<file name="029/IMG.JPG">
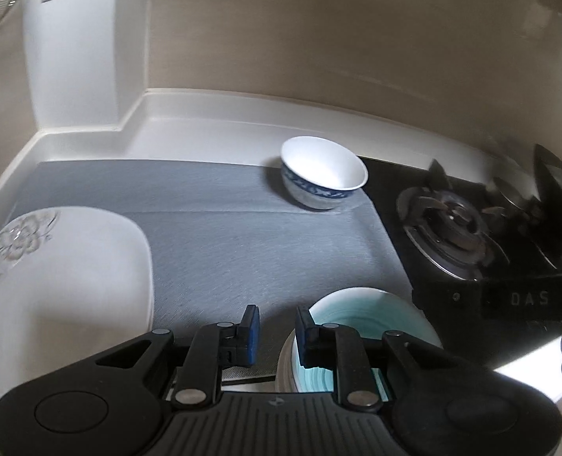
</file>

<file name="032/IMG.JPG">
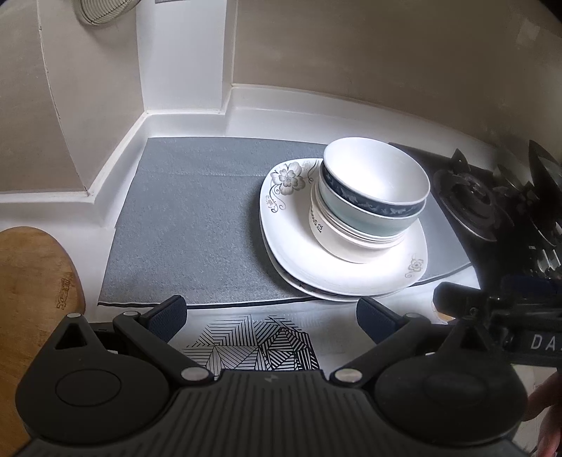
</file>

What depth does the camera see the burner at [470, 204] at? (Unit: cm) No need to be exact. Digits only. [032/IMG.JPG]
40
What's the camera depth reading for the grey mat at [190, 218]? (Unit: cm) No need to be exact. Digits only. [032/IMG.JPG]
32
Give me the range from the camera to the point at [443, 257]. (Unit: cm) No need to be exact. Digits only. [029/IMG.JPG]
37
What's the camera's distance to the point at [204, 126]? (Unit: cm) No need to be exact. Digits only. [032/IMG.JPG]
43
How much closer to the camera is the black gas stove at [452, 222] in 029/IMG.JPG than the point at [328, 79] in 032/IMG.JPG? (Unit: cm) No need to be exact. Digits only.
13
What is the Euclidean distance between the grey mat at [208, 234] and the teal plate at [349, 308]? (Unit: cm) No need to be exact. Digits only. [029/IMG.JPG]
19
